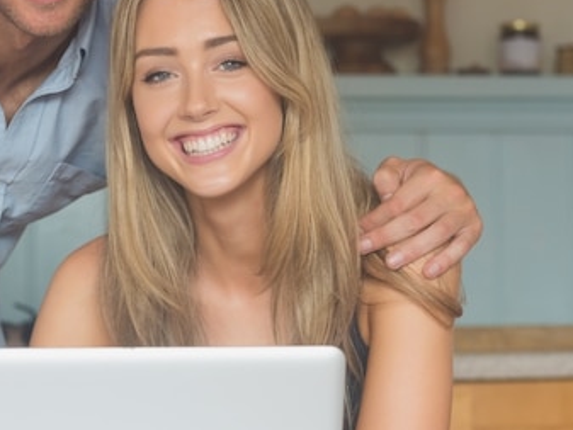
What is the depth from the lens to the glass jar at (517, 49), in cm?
352.0
